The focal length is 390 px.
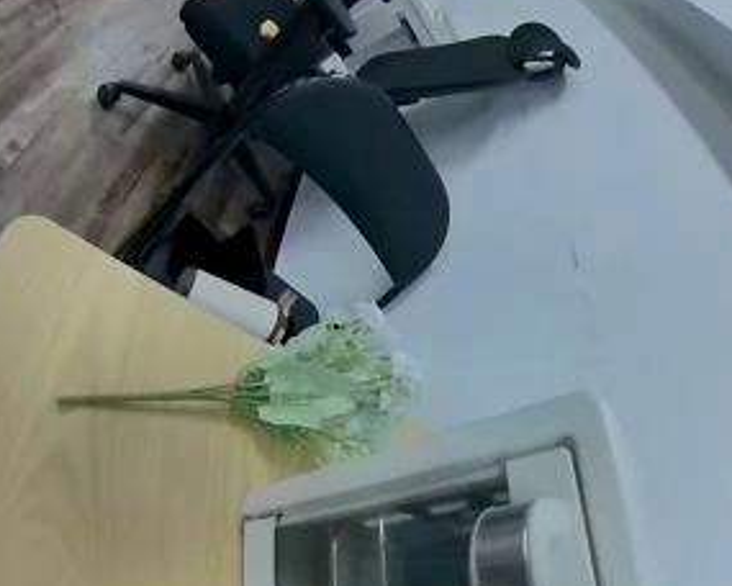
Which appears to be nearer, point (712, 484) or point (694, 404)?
point (712, 484)

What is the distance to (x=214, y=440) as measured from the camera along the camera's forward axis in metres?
0.30

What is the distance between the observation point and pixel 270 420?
12.02 inches

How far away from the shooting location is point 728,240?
1.613ft

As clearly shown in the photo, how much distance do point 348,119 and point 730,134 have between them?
759mm

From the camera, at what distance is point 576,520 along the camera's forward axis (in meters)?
0.11

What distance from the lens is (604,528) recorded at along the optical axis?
0.11 meters

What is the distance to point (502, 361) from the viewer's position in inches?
25.68

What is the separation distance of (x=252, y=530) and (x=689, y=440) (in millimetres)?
541

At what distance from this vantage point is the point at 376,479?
0.20 metres

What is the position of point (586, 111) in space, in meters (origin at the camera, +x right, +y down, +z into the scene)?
(0.506, -0.495, 0.889)

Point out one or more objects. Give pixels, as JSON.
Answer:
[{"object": "toaster oven door", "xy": [373, 561]}]

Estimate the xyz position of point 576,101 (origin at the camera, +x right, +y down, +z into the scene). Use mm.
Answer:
(500, -542, 936)

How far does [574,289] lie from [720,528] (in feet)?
1.54

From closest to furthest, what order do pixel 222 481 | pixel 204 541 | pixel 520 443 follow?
pixel 520 443 → pixel 204 541 → pixel 222 481

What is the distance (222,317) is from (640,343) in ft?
2.18

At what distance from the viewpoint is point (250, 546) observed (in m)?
0.25

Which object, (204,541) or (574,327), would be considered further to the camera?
(574,327)
